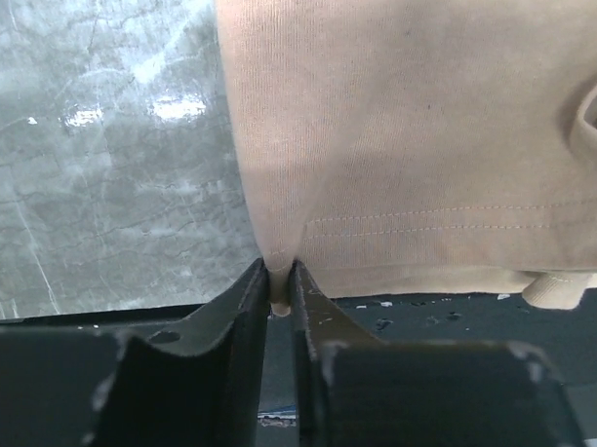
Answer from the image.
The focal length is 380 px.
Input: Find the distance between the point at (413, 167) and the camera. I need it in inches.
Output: About 5.1 inches.
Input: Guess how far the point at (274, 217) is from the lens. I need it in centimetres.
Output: About 13.6 centimetres.
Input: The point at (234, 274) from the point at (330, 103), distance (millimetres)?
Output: About 76 millimetres.
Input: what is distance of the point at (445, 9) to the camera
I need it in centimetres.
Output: About 10.7 centimetres.
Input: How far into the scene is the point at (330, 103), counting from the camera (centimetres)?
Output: About 11.9 centimetres.
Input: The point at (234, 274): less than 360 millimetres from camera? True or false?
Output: True.
